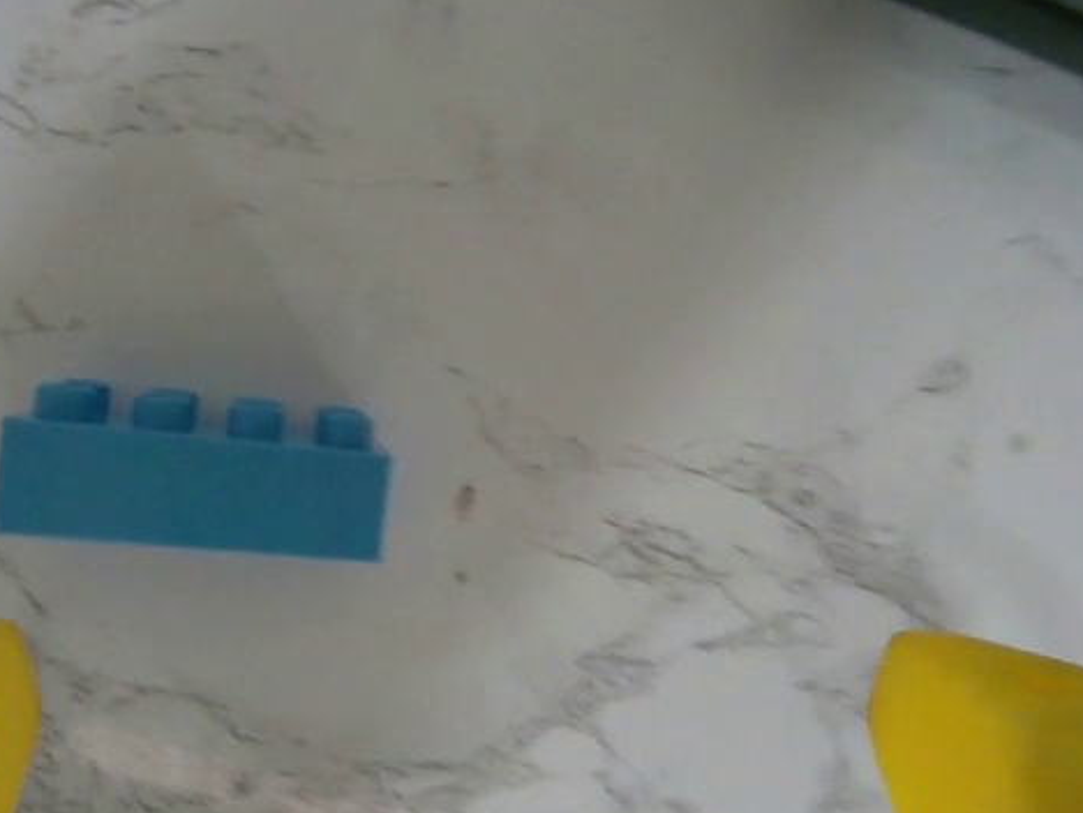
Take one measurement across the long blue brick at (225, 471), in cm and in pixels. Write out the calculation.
Real size ≈ 6.3 cm
Edges: (0, 453), (387, 485)
Size in the image = √((387 − 0)² + (485 − 453)²) = 388 px
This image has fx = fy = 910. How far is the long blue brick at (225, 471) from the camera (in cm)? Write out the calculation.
Depth = focal length × real size ÷ size in the image = 910 × 6.3 ÷ 388 = 14.8 cm
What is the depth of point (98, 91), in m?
0.172
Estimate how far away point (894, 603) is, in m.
0.211
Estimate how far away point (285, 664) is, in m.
0.185
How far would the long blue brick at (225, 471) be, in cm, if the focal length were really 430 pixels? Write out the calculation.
Depth = focal length × real size ÷ size in the image = 430 × 6.3 ÷ 388 = 7.0 cm
